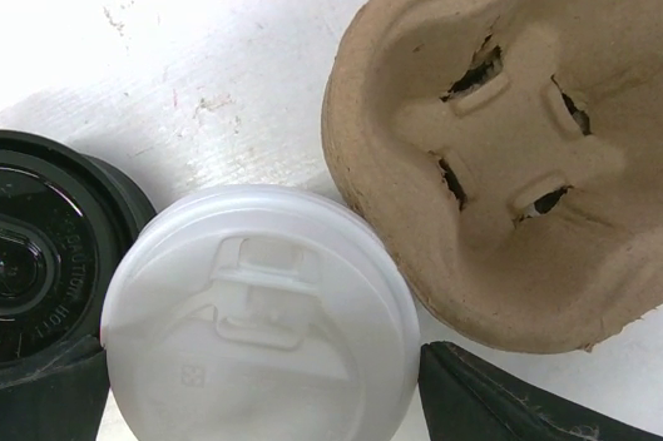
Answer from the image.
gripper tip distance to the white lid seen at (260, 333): 0.8 in
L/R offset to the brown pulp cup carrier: right 3.8 in
